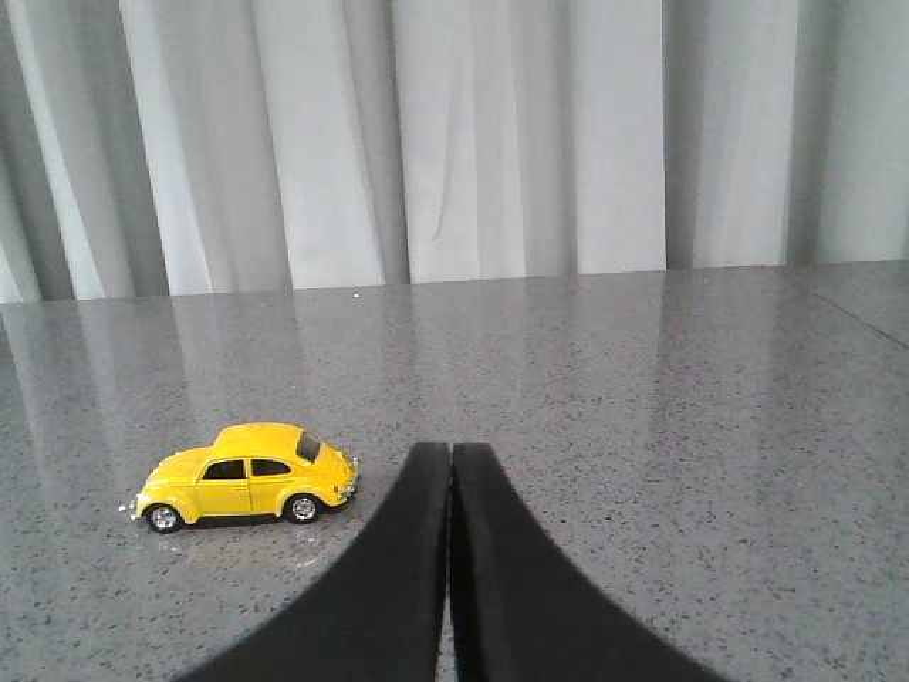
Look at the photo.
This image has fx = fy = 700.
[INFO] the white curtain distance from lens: 71 cm.
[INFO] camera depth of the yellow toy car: 35 cm.
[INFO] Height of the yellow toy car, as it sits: 4 cm.
